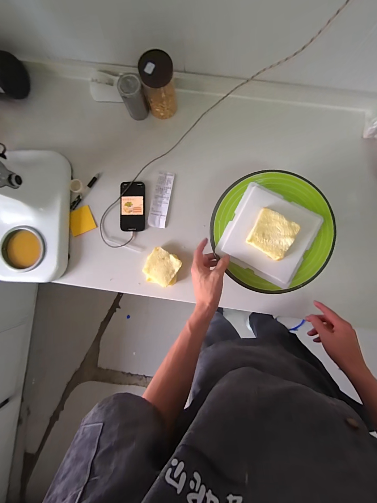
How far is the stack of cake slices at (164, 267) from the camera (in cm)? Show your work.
Edge pixels: (162, 248), (148, 281)
Actual size parallel to the image plane ≈ 10.8 cm
Size in the image = √((162 - 148)² + (281 - 248)²) = 36 px
Focal length ≈ 220 px
Distance = focal length × actual size / size in the image = 220 × 10.8 / 36 = 66.0 cm
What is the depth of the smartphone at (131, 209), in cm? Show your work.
Edge pixels: (132, 182), (132, 231)
Actual size parallel to the image plane ≈ 14.9 cm
Size in the image = 231 - 182 = 49 px
Distance = focal length × actual size / size in the image = 220 × 14.9 / 49 = 66.9 cm
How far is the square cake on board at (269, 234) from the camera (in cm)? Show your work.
Edge pixels: (254, 222), (292, 244)
Actual size parallel to the image plane ≈ 9.9 cm
Size in the image = √((292 - 254)² + (244 - 222)²) = 44 px
Distance = focal length × actual size / size in the image = 220 × 9.9 / 44 = 49.5 cm
